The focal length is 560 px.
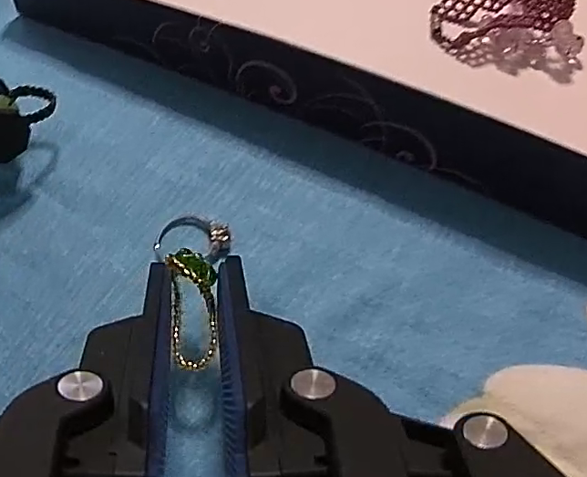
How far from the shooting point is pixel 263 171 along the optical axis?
177 millimetres

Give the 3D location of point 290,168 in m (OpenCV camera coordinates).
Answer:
(-0.001, -0.022, 0.178)

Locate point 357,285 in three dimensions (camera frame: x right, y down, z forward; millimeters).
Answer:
(18, 13, 156)

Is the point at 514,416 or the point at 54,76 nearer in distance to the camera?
the point at 514,416

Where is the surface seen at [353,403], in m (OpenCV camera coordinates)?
(0.010, 0.025, 0.084)

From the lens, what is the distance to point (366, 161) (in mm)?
180

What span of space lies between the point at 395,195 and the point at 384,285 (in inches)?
1.25

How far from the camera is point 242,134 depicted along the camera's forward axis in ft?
0.61

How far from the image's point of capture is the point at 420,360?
5.67 inches

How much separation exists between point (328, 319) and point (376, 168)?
0.06 meters

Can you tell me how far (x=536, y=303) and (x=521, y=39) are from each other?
0.370ft

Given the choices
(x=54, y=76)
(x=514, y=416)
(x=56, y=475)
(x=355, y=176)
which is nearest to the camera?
(x=56, y=475)

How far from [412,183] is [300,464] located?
11.6cm

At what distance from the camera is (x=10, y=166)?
0.576 ft

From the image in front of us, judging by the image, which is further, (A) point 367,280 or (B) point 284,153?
(B) point 284,153

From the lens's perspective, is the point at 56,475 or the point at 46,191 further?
the point at 46,191

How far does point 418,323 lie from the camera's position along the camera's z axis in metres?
0.15

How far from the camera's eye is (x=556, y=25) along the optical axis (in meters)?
0.20

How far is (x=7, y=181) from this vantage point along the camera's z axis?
0.564ft

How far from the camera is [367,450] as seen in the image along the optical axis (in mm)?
75

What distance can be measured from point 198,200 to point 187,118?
0.04 meters

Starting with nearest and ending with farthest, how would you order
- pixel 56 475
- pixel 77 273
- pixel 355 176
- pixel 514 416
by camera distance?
pixel 56 475 < pixel 514 416 < pixel 77 273 < pixel 355 176
